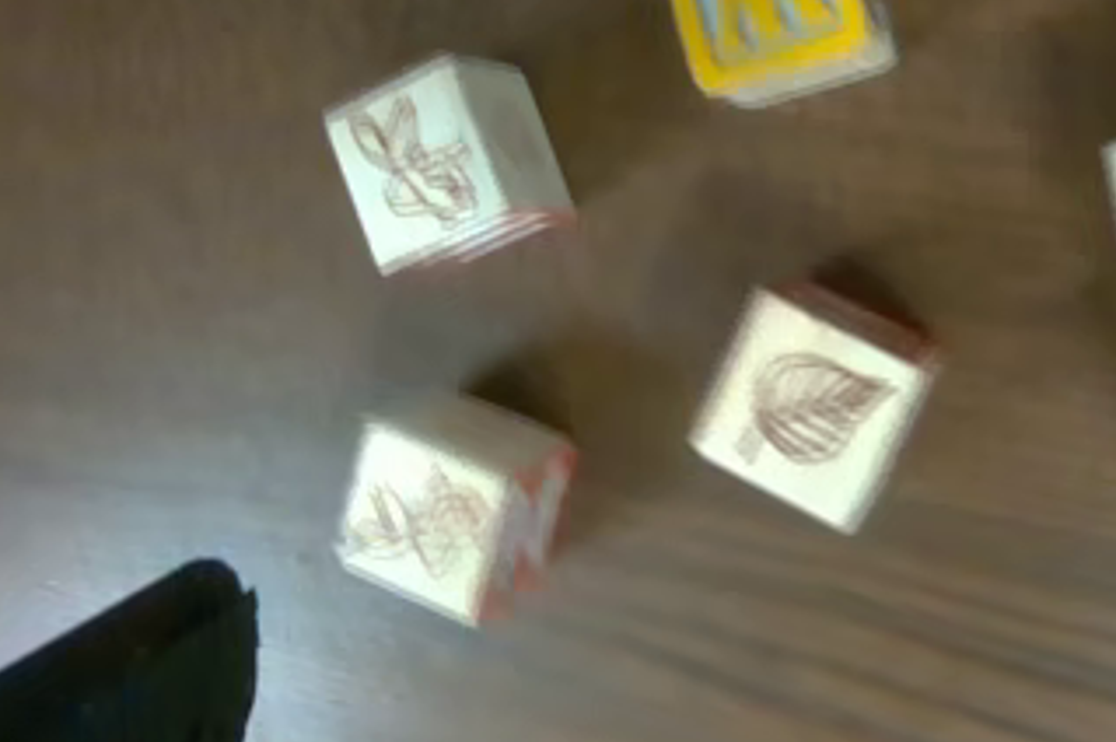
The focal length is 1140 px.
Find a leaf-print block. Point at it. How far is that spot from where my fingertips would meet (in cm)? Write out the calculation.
Where the fingertips would meet: at (725, 626), depth ≈ 9.5 cm
Leaf-print block: at (827, 369), depth ≈ 18.8 cm
Forward = object depth - fingertip depth = 18.8 - 9.5 = 9.3 cm
Right of the fingertips ≈ 1.7 cm
Down from the fingertips ≈ -0.8 cm
Distance = √(forward² + right² + down²) = √(9.3² + 1.7² + (-0.8)²) = 9.5 cm
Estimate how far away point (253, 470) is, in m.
0.26
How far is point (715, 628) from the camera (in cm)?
22.6
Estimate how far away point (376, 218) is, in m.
0.21
